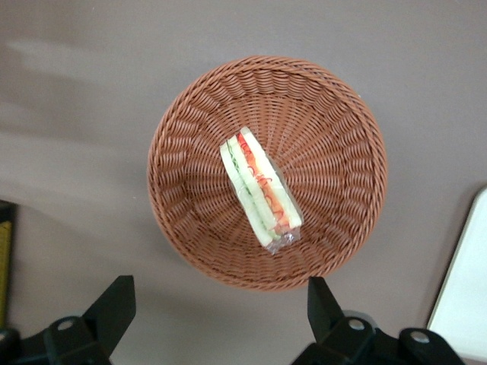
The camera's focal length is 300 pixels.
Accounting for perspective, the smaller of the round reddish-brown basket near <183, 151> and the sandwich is the sandwich.
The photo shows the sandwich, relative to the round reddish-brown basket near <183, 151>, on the right.
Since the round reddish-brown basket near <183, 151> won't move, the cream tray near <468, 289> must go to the left in the image to meet it.
